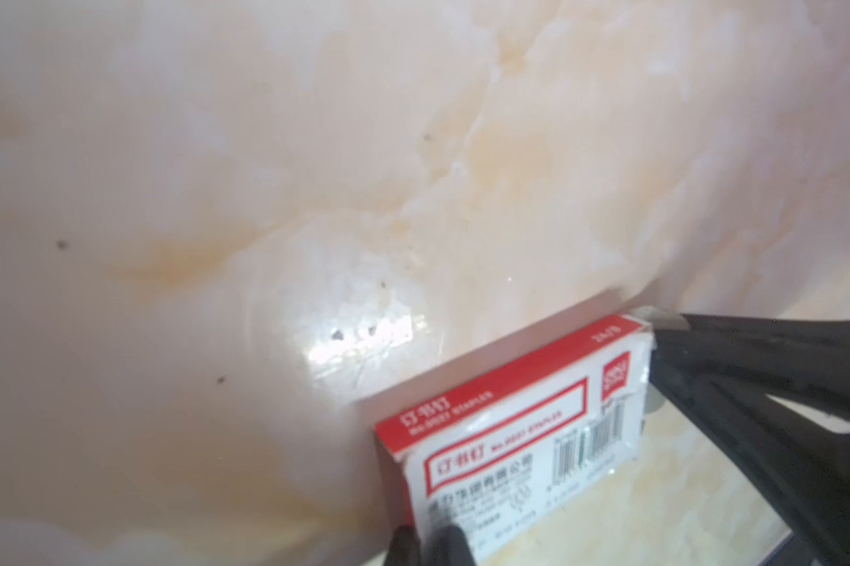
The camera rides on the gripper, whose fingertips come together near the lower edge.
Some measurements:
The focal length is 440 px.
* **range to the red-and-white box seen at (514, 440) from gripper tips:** 0.030m
